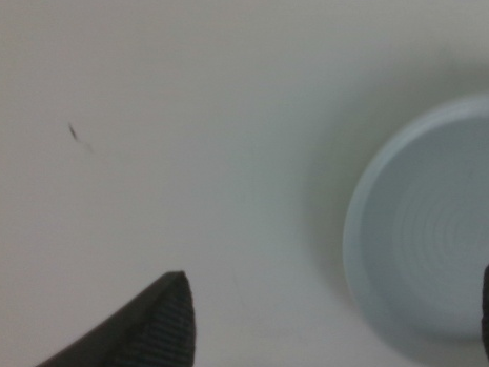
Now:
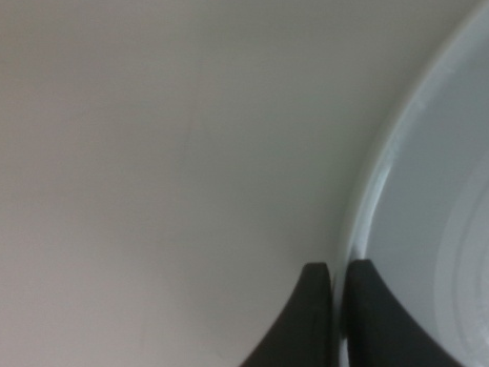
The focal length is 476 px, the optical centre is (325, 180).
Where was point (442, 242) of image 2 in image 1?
[417, 220]
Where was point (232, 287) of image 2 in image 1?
[329, 232]
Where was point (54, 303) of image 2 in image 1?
[262, 227]
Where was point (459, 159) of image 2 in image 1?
[425, 186]
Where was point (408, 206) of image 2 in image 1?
[403, 203]
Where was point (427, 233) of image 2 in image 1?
[411, 215]
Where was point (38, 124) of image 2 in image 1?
[272, 157]
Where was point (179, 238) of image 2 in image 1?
[312, 207]
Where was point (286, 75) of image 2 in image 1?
[360, 148]
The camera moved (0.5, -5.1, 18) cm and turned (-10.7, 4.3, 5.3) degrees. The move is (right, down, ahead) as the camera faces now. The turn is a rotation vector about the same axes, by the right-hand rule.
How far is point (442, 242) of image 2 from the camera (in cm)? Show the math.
In image 1: (417, 220)
Lens distortion: small
Corrected for the turn = (417, 220) rotated by (10.7, -4.3, -5.3) degrees = (380, 124)
Parallax in y = 124 - 242 = -118 px
Pixels from centre = 124 - 180 = -56 px
Depth = (focal length × move down - pixels from centre × move ahead) / parallax = (476 × (-5.1) - (-56) × 18) / (-118) = (-2427.6 - (-1008)) / (-118) = -1419.6 / (-118) = 12.0 cm
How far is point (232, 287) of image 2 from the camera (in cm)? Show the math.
In image 1: (329, 232)
Lens distortion: small
Corrected for the turn = (329, 232) rotated by (10.7, -4.3, -5.3) degrees = (294, 144)
Parallax in y = 144 - 287 = -143 px
Pixels from centre = 144 - 180 = -36 px
Depth = (focal length × move down - pixels from centre × move ahead) / parallax = (476 × (-5.1) - (-36) × 18) / (-143) = (-2427.6 - (-648)) / (-143) = -1779.6 / (-143) = 12.4 cm
